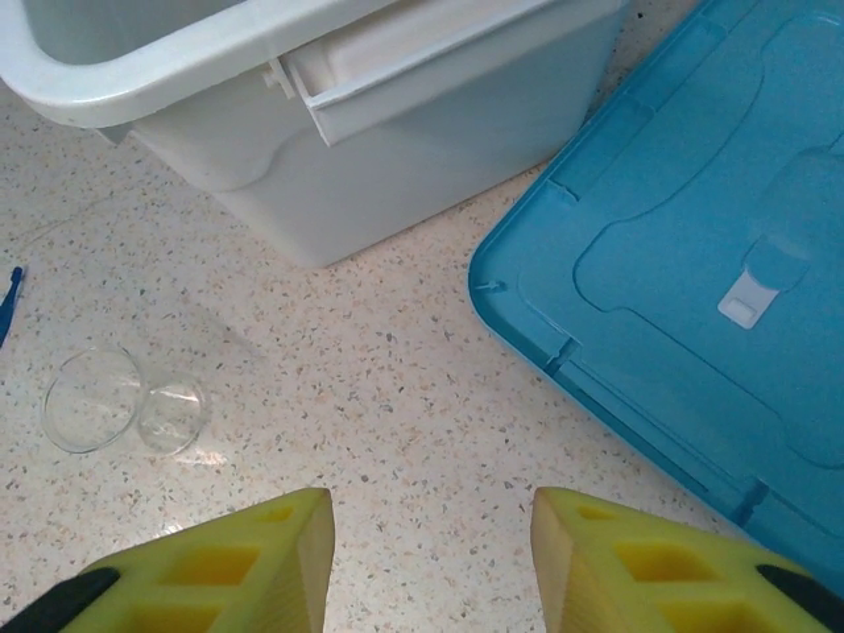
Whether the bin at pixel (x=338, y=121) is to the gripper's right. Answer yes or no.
No.

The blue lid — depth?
0.268 m.

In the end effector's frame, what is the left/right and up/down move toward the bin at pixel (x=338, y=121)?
0.025 m left; 0.059 m up.

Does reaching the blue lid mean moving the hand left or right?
Right.

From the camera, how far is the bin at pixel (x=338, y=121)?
0.138 m.

